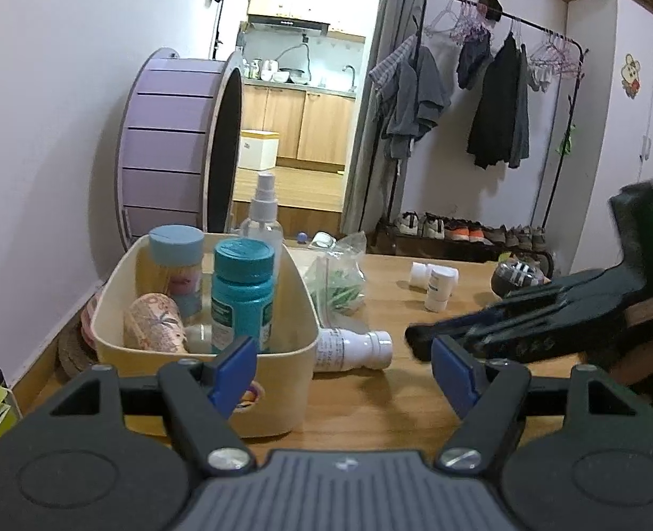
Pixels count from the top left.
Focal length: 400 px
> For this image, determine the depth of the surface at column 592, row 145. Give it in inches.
70.3 inches, roughly.
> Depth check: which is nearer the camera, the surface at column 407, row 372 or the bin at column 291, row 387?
Looks like the bin at column 291, row 387.
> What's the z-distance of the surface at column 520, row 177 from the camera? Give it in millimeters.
Roughly 2227 millimeters.
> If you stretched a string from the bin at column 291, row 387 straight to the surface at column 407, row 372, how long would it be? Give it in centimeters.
approx 14.1 centimeters
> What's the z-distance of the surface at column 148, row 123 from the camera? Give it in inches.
I'd estimate 39.6 inches.
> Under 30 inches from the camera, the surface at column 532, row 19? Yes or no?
no
